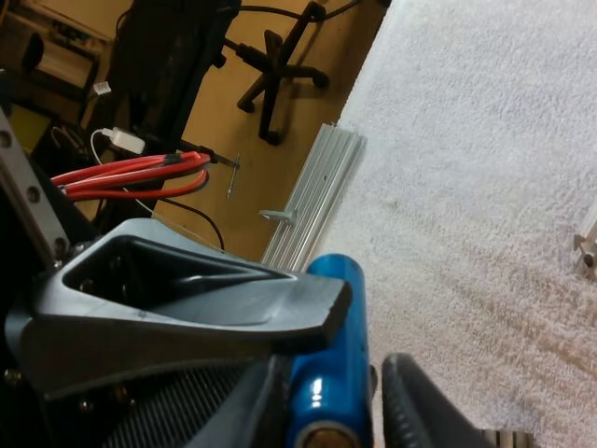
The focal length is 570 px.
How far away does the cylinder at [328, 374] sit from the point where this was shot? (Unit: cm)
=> 12.5 centimeters
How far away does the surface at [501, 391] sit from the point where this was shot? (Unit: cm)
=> 42.0 centimeters
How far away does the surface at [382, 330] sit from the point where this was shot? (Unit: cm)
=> 53.4 centimeters
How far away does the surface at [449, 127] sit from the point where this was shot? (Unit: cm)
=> 54.6 centimeters
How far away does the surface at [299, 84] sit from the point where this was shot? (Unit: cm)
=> 225.9 centimeters
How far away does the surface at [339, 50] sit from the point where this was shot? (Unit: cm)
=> 209.3 centimeters
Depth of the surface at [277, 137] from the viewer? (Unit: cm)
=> 227.6 centimeters
